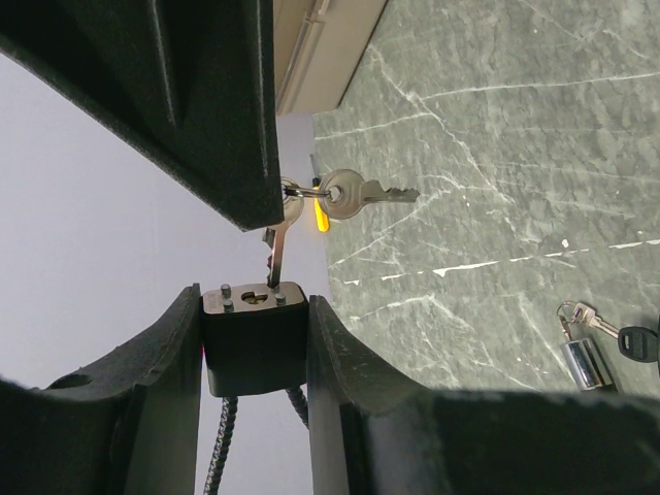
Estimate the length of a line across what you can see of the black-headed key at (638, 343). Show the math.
Real span ≈ 2.6 cm
Edges: (638, 327), (638, 361)
Apparent span = 361 - 327 = 34 px
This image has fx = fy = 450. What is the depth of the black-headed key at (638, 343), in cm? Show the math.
Distance = focal length × real span / apparent span = 450 × 2.6 / 34 = 34.4 cm
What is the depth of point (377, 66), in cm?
64.5
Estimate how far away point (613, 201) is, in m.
0.361
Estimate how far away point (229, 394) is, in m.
0.138
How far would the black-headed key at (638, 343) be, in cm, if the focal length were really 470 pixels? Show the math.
Distance = focal length × real span / apparent span = 470 × 2.6 / 34 = 35.9 cm
